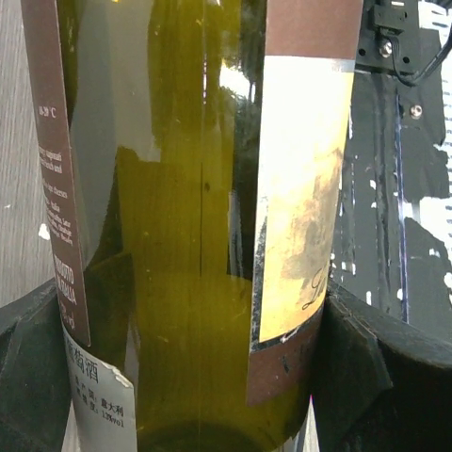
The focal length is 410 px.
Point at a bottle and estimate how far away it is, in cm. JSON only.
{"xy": [193, 131], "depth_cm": 6.9}
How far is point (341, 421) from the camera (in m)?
0.10
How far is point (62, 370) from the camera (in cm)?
11.6
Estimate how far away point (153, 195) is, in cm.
7.4
